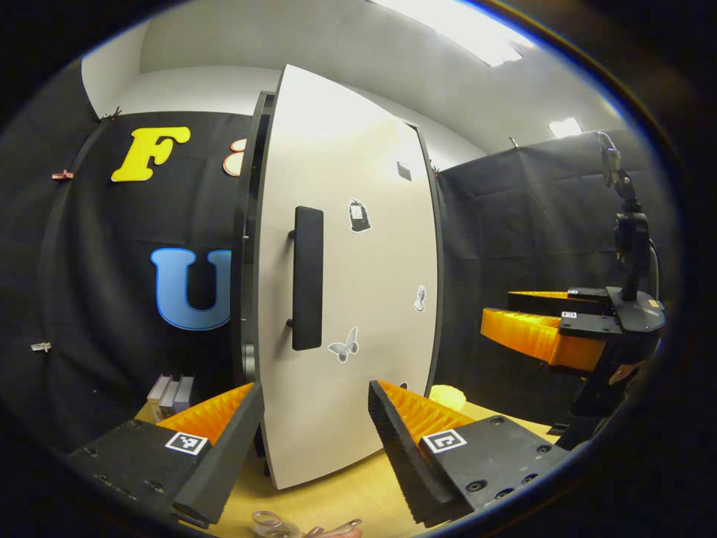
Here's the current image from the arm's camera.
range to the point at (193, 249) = 0.632m.
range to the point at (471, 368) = 1.111m.
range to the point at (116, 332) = 0.454m.
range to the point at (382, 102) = 1.546m.
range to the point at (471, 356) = 1.131m.
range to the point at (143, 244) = 0.540m.
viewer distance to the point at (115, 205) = 0.473m.
